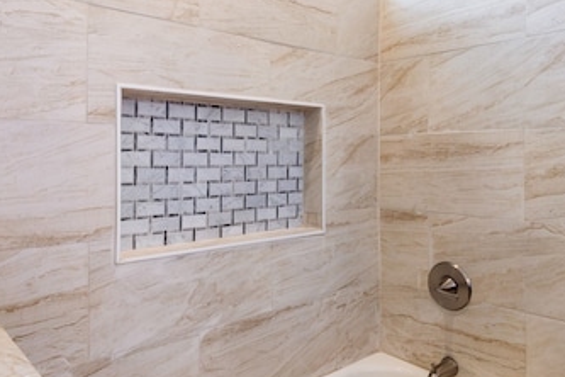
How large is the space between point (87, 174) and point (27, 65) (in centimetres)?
28

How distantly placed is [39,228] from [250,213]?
67 cm

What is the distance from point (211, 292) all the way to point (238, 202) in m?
0.31

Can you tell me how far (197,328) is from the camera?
1450mm

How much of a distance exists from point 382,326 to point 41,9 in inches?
61.9

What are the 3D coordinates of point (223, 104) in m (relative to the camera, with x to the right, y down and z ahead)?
(-0.18, -0.27, 1.55)

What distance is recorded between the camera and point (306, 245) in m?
1.70

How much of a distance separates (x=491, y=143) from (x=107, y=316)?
1.24 m

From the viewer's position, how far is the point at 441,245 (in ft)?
5.66

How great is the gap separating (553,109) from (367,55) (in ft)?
2.27

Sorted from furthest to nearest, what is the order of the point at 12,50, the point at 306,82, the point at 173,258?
the point at 306,82 > the point at 173,258 > the point at 12,50

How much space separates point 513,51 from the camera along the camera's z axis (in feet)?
4.92

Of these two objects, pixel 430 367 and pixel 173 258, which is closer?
pixel 173 258

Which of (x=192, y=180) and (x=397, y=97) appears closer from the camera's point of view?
(x=192, y=180)

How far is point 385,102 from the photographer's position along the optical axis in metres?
1.86

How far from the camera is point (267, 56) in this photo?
154 cm

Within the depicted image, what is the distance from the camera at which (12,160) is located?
113cm

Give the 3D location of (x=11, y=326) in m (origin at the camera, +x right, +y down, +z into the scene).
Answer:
(-0.60, 0.30, 1.15)

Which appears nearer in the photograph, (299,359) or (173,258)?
(173,258)

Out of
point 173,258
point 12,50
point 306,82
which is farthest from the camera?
point 306,82

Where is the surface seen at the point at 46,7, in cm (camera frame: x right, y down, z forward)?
(-54, -42, 115)

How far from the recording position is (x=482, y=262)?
1.62 m

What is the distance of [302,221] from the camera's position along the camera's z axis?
1800 mm
